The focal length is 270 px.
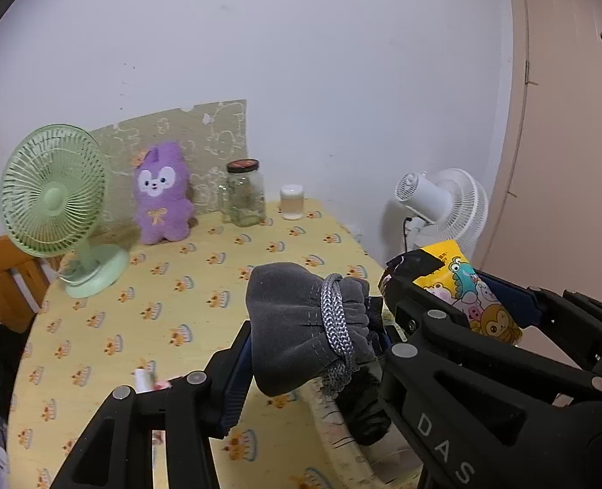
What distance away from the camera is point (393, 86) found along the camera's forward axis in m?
0.65

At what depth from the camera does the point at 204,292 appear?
1.364ft

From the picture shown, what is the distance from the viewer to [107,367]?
0.904ft

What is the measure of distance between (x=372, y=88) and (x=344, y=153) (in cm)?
21.5

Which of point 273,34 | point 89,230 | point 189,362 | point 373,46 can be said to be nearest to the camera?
point 189,362

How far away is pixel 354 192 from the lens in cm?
80.0

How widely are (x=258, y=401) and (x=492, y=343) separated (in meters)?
0.27

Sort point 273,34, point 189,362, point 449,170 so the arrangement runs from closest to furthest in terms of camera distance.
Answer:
point 189,362 < point 273,34 < point 449,170

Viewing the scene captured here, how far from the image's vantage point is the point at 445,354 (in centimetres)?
6.6

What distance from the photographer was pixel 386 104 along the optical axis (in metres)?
0.68

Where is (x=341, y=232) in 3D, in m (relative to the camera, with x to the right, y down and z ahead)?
(0.087, -0.025, 0.574)

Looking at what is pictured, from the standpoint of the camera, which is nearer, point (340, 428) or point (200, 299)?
point (340, 428)

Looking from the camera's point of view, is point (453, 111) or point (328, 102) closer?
point (328, 102)

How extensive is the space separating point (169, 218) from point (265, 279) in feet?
1.64

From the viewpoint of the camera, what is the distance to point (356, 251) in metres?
0.51

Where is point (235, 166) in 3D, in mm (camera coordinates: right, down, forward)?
(-140, -167, 542)

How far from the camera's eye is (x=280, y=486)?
0.17m

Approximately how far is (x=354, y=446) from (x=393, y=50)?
864 mm

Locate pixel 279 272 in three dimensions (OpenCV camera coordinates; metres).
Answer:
(-0.009, 0.012, 0.110)

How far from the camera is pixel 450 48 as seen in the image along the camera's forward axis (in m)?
0.62

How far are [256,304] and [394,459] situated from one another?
0.694ft

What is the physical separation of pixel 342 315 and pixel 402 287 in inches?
1.54
